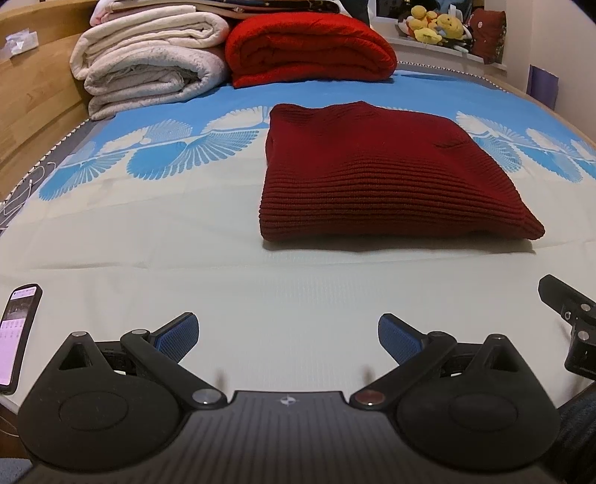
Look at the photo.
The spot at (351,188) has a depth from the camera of 0.25 metres.
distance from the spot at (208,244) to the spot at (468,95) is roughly 1.07 metres
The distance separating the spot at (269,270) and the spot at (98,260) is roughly 0.23 metres.
